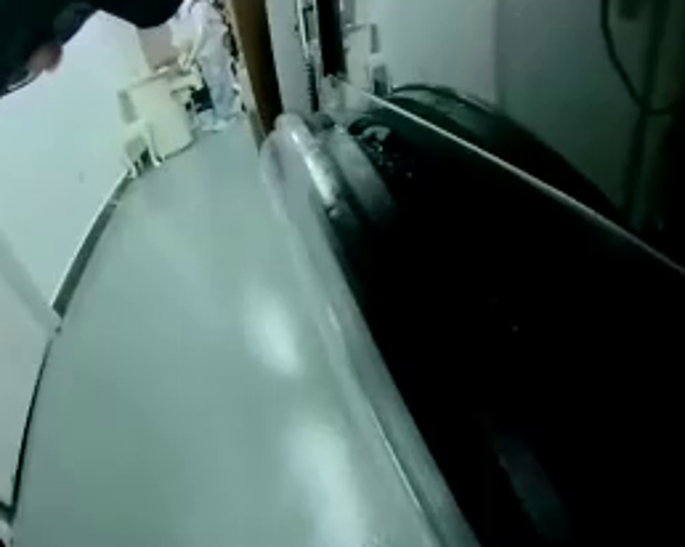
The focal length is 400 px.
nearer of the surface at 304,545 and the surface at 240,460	surface at 304,545
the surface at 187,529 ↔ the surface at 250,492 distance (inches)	7.6
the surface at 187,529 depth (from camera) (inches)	33.4
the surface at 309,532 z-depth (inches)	27.5
